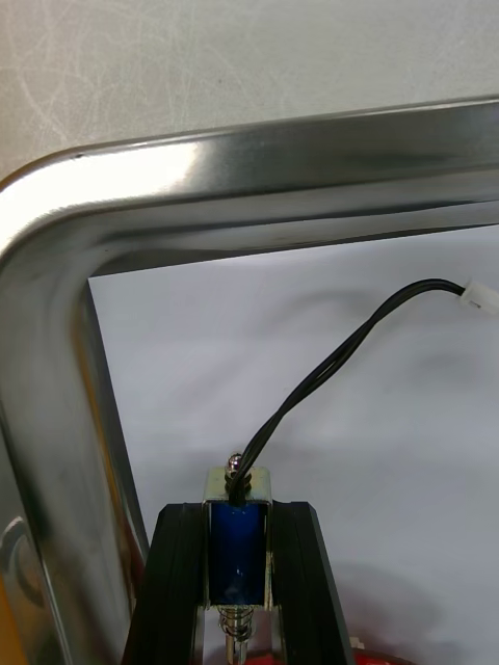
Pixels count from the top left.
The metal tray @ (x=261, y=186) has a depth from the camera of 73 mm.
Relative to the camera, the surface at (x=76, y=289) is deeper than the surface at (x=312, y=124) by 31 mm.
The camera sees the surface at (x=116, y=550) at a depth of 119 mm.
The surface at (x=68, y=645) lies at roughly 101 mm from the camera.
